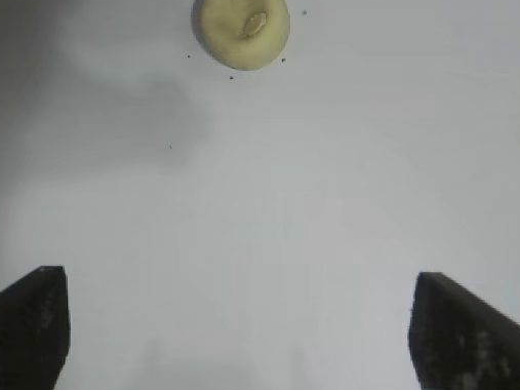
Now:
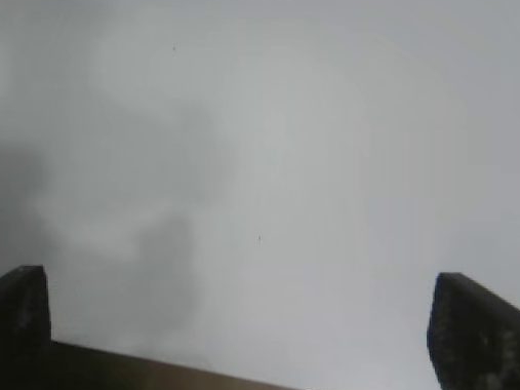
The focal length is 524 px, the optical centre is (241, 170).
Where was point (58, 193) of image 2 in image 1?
[78, 321]
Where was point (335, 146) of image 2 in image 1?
[346, 258]
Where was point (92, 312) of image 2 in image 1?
out of view
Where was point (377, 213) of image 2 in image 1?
[387, 329]
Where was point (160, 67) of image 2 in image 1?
[162, 178]
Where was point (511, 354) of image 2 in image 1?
on the gripper
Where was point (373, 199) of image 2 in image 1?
[383, 314]
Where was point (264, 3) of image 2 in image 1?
[267, 93]
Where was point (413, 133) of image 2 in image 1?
[427, 240]
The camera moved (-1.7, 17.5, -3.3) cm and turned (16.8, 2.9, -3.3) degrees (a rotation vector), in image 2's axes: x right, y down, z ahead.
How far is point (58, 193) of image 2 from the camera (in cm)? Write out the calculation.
Same point in image 1: (78, 321)
Lens distortion: small
With the camera's turn undone = (78, 321) rotated by (-16.8, -2.9, 3.3) degrees = (8, 501)
Parallax in y = 501 - 193 = 308 px
Pixels from centre = 501 - 170 = 331 px
Depth = (focal length * move down - pixels from centre * move ahead) / parallax = (524 * 17.5 - 331 * (-3.3)) / 308 = (9170 - (-1092.3)) / 308 = 10262.3 / 308 = 33.3 cm
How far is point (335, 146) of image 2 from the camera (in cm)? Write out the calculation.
Same point in image 1: (346, 258)
Lens distortion: small
With the camera's turn undone = (346, 258) rotated by (-16.8, -2.9, 3.3) degrees = (317, 434)
Parallax in y = 434 - 146 = 288 px
Pixels from centre = 434 - 170 = 264 px
Depth = (focal length * move down - pixels from centre * move ahead) / parallax = (524 * 17.5 - 264 * (-3.3)) / 288 = (9170 - (-871.2)) / 288 = 10041.2 / 288 = 34.9 cm
